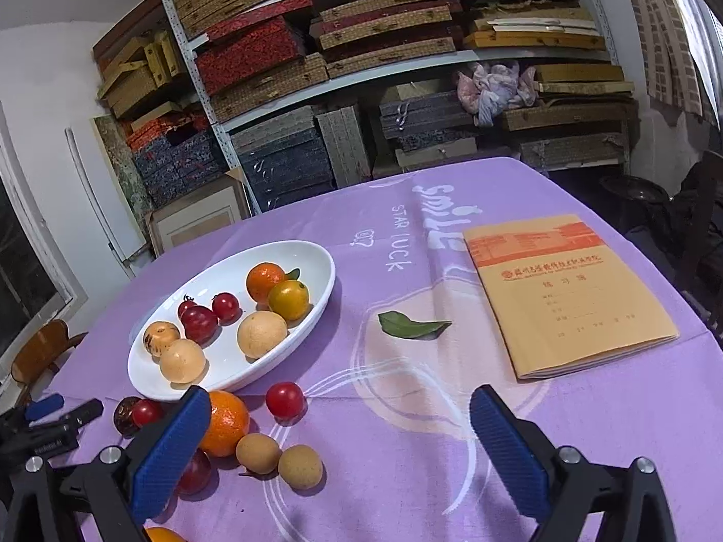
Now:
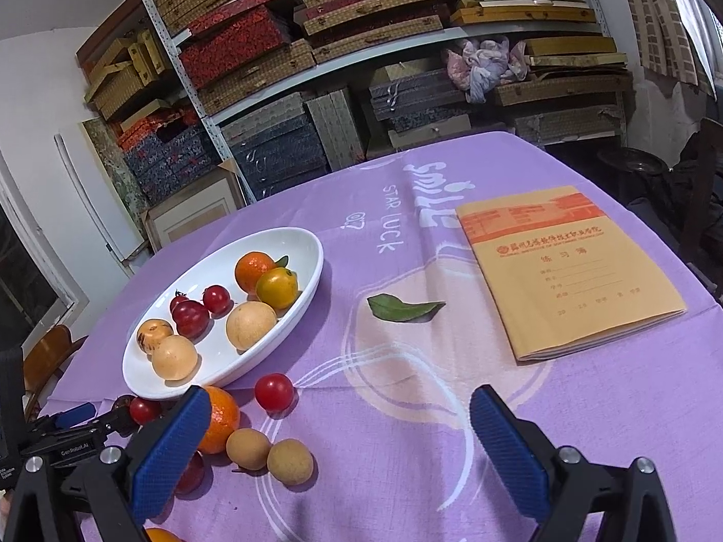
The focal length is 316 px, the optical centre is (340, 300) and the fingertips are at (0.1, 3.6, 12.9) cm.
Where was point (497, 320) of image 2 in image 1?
[500, 340]
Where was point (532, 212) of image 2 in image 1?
[537, 239]
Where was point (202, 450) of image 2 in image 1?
[209, 452]
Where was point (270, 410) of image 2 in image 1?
[280, 416]
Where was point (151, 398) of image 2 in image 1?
[156, 399]
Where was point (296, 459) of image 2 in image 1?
[307, 464]
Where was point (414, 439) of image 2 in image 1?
[421, 448]
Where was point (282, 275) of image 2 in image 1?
[295, 287]
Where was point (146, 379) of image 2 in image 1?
[152, 380]
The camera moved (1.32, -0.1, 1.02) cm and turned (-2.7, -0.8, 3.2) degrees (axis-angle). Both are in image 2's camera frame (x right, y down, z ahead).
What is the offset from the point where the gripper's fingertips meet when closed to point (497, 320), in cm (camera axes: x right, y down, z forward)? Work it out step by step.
In image 1: (500, 340)
Lens distortion: too large to triangulate
Depth by eye: about 20.0 cm
Right of the camera: about 10.9 cm
Down from the camera: about 1.4 cm
Offset = (right, down, depth) - fingertips = (10.9, 1.4, 20.0) - (0.1, 3.6, 12.9) = (10.8, -2.2, 7.1) cm
If I closed now, would that point be between the fingertips? no
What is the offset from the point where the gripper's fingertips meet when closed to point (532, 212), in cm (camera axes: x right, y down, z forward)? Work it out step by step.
In image 1: (537, 239)
Lens distortion: too large to triangulate
Depth by eye: about 26.4 cm
Right of the camera: about 19.2 cm
Down from the camera: about -8.8 cm
Offset = (right, down, depth) - fingertips = (19.2, -8.8, 26.4) - (0.1, 3.6, 12.9) = (19.1, -12.4, 13.5) cm
If I closed now, would that point be between the fingertips? no
